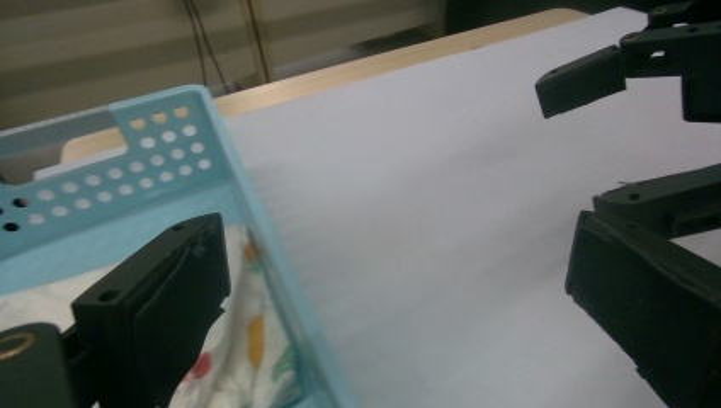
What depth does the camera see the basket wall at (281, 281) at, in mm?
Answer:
Roughly 143 millimetres
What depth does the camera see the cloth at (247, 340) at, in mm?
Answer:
Roughly 198 millimetres
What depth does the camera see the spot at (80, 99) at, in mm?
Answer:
Roughly 1191 millimetres
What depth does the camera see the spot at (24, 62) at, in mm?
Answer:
Roughly 1066 millimetres
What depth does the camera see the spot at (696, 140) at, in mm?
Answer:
Roughly 324 millimetres
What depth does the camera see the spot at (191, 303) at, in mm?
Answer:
Roughly 78 millimetres
